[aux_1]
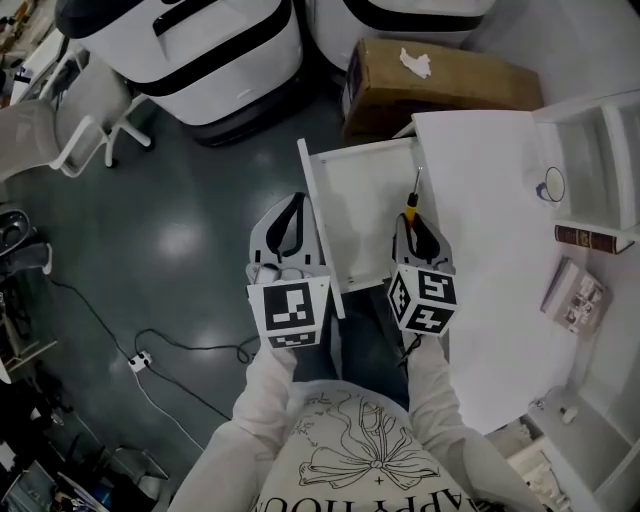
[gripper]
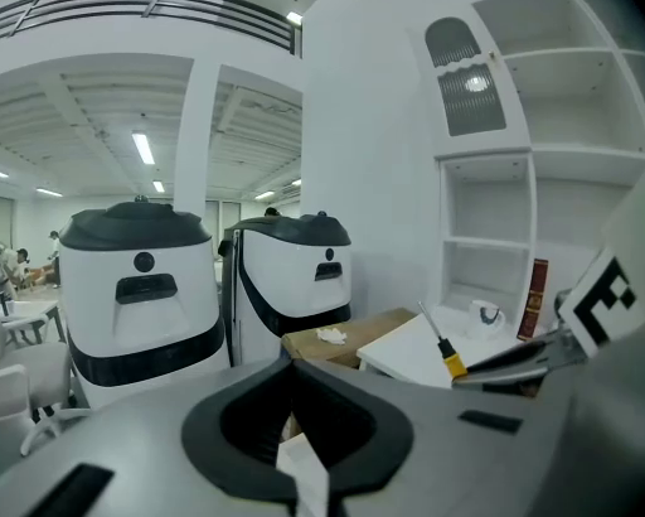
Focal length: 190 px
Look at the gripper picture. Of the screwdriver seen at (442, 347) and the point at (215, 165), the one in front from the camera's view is the screwdriver seen at (442, 347).
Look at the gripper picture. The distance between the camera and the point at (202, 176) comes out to 1097 millimetres.
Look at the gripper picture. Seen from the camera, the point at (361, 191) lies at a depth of 1144 millimetres.
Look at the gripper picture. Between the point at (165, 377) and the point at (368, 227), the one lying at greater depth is the point at (368, 227).
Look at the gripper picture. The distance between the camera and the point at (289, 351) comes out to 516 millimetres.
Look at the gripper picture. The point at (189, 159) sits 1019 millimetres from the camera.
